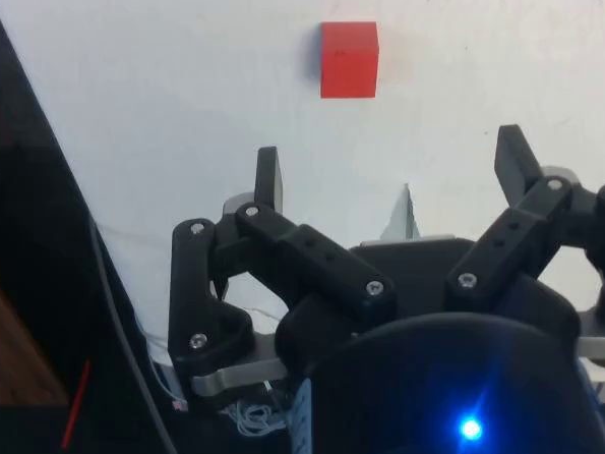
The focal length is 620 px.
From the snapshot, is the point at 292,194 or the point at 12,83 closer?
the point at 292,194

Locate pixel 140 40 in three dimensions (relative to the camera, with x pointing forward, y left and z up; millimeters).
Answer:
(585, 150, 174)

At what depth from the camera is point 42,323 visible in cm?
120.8

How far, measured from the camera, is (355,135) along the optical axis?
2.137ft

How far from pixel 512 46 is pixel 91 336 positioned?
36.60 inches

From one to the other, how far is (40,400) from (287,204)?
27.52 inches

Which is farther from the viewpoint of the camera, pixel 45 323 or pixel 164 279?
pixel 45 323

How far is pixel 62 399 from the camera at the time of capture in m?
1.128

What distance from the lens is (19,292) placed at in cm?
124.7

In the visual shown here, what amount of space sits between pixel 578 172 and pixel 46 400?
3.167ft

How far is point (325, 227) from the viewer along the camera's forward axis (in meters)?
0.747

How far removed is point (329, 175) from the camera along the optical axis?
691 millimetres

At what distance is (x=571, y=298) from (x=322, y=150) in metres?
0.415

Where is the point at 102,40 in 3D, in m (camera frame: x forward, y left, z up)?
(0.586, 0.186, 0.174)

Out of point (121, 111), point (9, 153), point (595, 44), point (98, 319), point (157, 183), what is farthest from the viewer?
point (9, 153)

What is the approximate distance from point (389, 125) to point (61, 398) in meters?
0.826

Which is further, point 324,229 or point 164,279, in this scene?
point 164,279

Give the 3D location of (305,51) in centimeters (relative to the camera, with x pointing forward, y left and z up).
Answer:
(58.5, -0.3, 16.5)

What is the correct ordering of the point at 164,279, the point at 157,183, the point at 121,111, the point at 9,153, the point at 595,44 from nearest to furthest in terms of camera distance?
1. the point at 595,44
2. the point at 121,111
3. the point at 157,183
4. the point at 164,279
5. the point at 9,153

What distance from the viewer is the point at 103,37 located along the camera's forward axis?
0.584m

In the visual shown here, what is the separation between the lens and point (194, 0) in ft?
1.823

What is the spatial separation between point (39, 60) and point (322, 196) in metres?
0.322

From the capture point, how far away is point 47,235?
130.5cm
